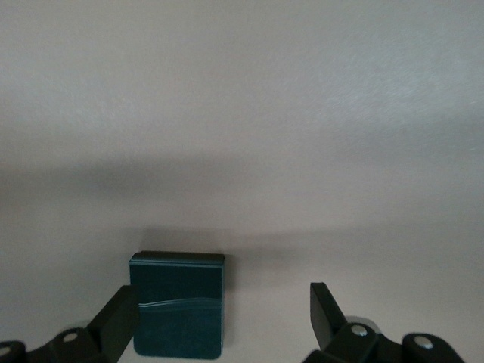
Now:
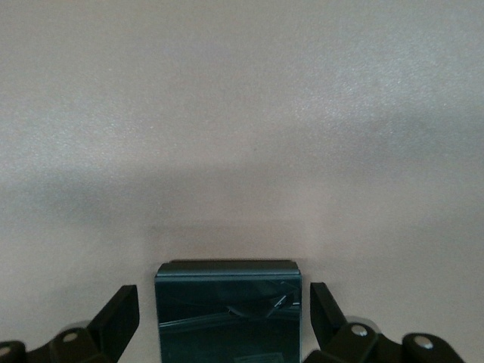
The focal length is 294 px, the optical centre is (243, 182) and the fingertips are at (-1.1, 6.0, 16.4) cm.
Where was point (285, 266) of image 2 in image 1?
[215, 258]
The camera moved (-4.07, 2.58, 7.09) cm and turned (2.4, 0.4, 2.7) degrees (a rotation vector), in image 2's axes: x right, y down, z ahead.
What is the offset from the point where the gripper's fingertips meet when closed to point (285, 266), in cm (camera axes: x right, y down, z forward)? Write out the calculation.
Same point in image 1: (215, 258)
Lens distortion: small
Without the rotation = (215, 258) rotated by (-2.4, -0.4, -2.7) degrees = (217, 273)
Parallax in x = 217 − 285 = -68 px
Pixels from centre = 217 − 243 = -26 px
Depth = (focal length × move right − pixels from centre × move ahead) / parallax = (294 × (-4.07) − (-26) × 7.09) / (-68) = (-1196.58 − (-184.34)) / (-68) = -1012.24 / (-68) = 14.9 cm
Right of the camera = (x − centre x) × depth / focal length = (285 − 243) × 14.9 / 294 = 2.1 cm
Down from the camera = (y − centre y) × depth / focal length = (266 − 182) × 14.9 / 294 = 4.3 cm
From the fingertips = (right, down, depth) − fingertips = (2.1, 4.3, 14.9) − (-1.1, 6.0, 16.4) = (3.2, -1.7, -1.5) cm
If I closed now, would that point be between the fingertips? maybe
